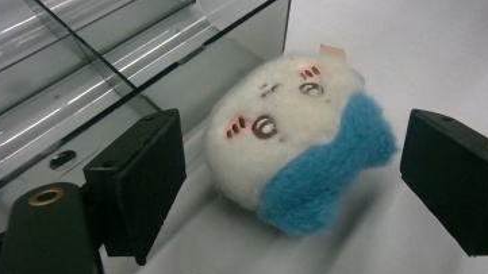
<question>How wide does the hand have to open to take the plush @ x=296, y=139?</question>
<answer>Roughly 6.1cm</answer>
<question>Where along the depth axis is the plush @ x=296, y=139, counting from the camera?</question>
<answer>Roughly 8.9cm</answer>
